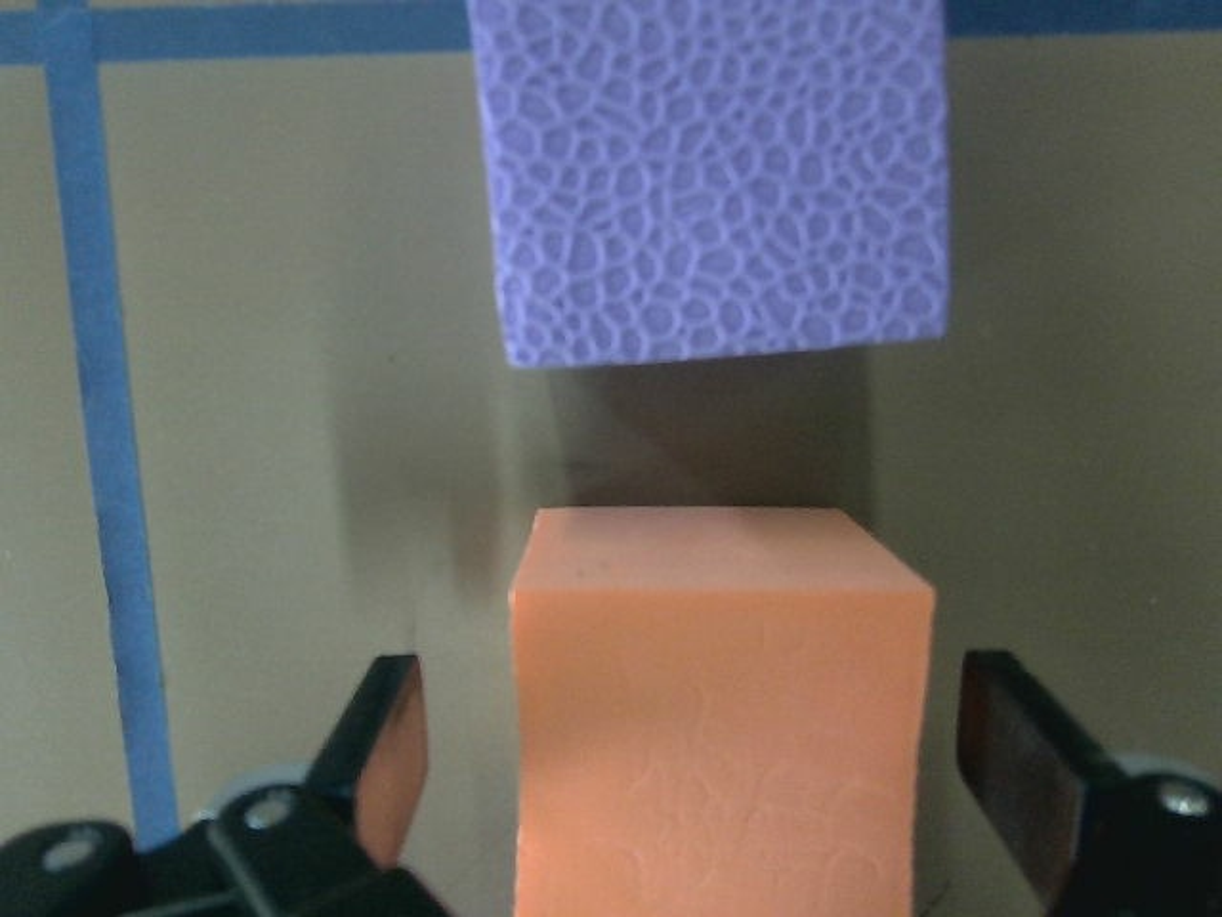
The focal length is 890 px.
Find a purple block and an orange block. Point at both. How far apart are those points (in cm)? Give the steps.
Purple block: pixel (718, 170), depth ≈ 11.3 cm
Orange block: pixel (722, 663), depth ≈ 12.9 cm
Offset across the image ≈ 6.6 cm
Depth offset = 12.9 - 11.3 = 1.6 cm
Distance = sqrt(offset across the image^2 + depth offset^2) = sqrt(6.6^2 + 1.6^2) = 6.8 cm
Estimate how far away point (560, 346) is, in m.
0.116
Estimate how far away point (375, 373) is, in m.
0.180
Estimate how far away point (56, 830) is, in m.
0.095
